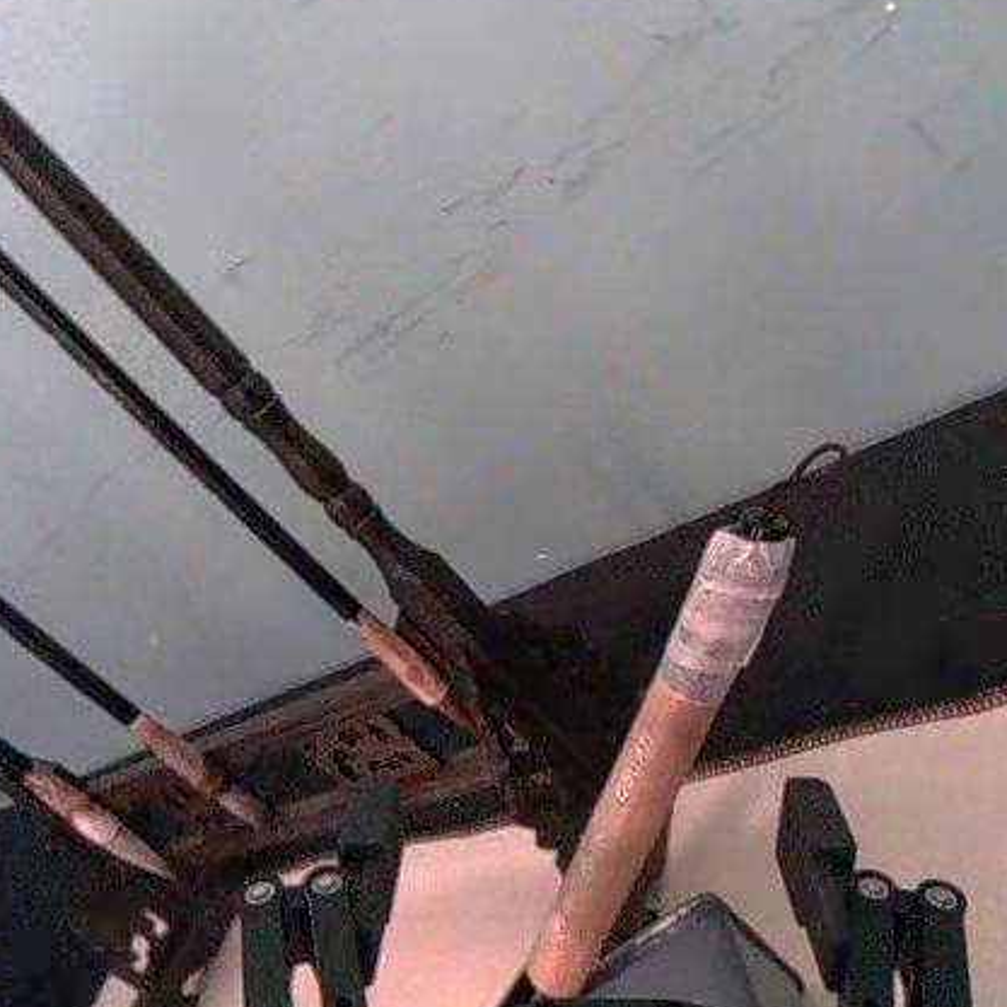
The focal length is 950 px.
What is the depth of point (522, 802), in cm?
28.2
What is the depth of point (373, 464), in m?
0.496
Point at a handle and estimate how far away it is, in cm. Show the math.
Position in the image: (674, 699)
Edges: (585, 830), (642, 856)
Size in pixels = √((642 − 585)² + (856 − 830)²) = 63 px
Actual size ≈ 1.2 cm
Depth = focal length × actual size / size in pixels = 950 × 1.2 / 63 = 18.1 cm
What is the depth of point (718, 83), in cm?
34.2
